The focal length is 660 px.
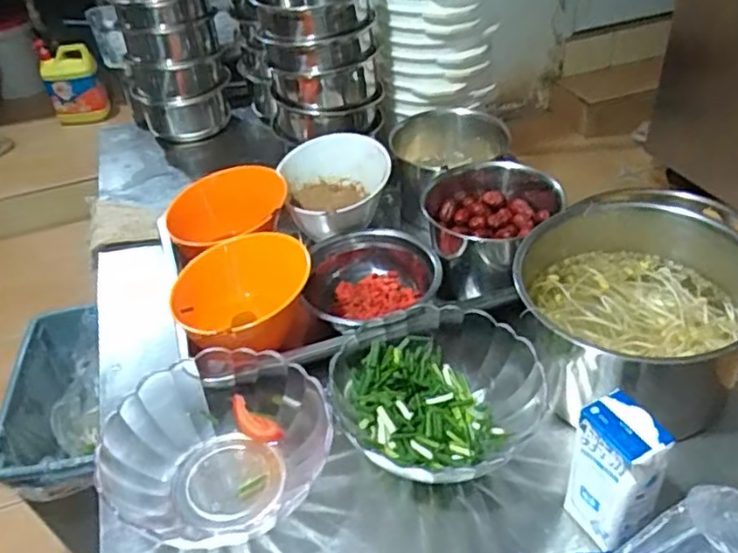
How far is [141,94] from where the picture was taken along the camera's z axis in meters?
2.643

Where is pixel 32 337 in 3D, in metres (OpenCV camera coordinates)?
(-0.651, 0.118, 1.275)

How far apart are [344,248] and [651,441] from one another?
445 mm

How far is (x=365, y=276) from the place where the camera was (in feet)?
2.658

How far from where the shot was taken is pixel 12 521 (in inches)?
60.95

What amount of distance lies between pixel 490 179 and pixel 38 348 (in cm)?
97.1

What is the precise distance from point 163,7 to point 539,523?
7.850 ft

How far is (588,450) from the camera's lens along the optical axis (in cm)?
50.4

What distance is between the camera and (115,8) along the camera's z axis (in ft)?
7.993

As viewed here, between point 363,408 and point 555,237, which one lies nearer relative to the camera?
point 363,408

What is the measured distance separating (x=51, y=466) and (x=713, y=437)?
92.9 cm

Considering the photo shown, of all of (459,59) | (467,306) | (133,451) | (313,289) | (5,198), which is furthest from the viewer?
(5,198)

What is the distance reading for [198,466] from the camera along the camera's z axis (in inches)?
24.46

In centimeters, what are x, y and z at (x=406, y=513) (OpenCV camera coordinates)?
(3.3, 20.8, 58.0)

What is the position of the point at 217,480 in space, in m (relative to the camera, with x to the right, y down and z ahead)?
(-0.141, 0.189, 0.610)

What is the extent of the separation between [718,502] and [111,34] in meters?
2.586

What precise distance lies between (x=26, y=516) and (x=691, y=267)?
5.081ft

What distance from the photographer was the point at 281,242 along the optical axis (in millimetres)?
722

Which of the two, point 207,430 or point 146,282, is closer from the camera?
point 207,430

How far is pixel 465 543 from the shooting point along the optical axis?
55.7 centimetres

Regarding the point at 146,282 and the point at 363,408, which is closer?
the point at 363,408

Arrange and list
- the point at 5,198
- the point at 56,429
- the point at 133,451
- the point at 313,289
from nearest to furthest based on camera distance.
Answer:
the point at 133,451 → the point at 313,289 → the point at 56,429 → the point at 5,198

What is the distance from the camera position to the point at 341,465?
62.1 centimetres
